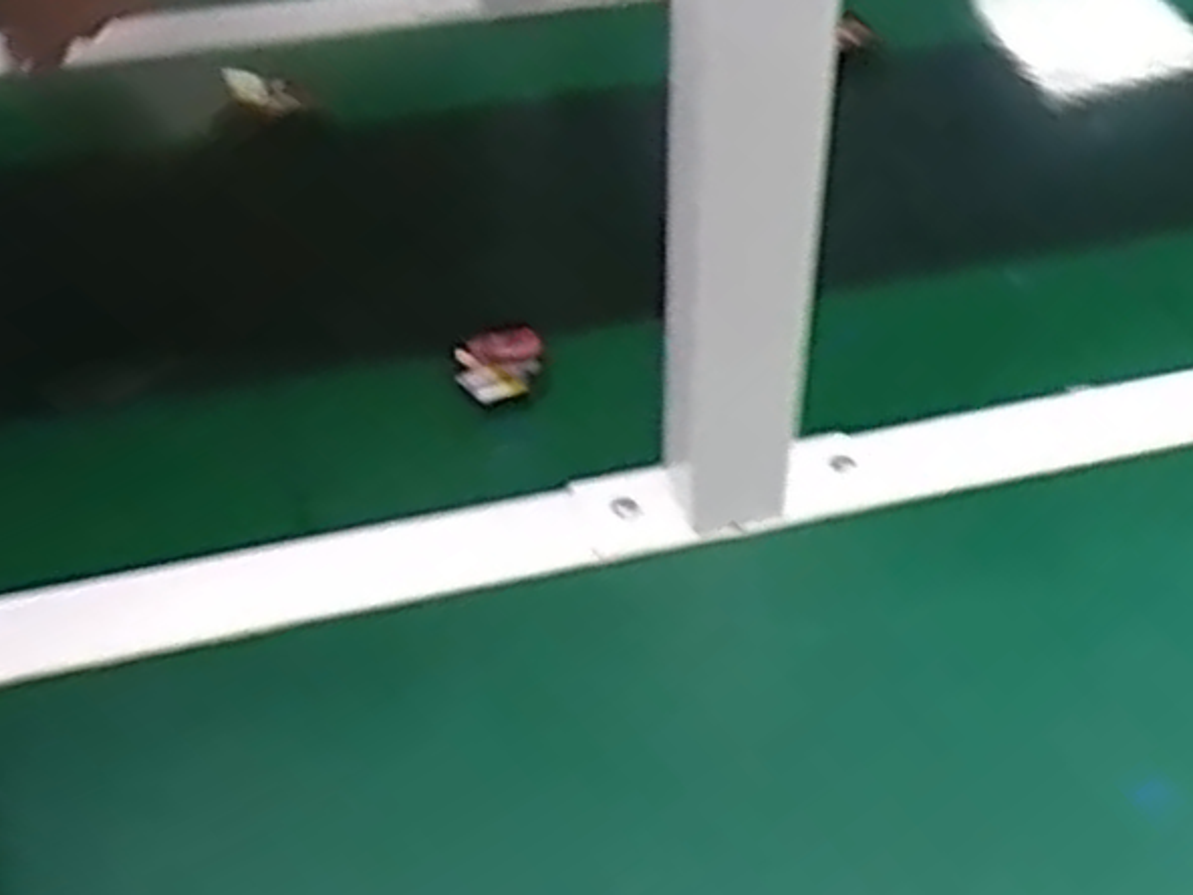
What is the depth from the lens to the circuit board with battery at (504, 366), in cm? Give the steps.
Edges: (452, 357), (544, 357)
True size across the view: about 4.1 cm
Size in pixels = 544 - 452 = 92 px
Focal length: about 1460 px
Depth = focal length * true size / size in pixels = 1460 * 4.1 / 92 = 65.1 cm
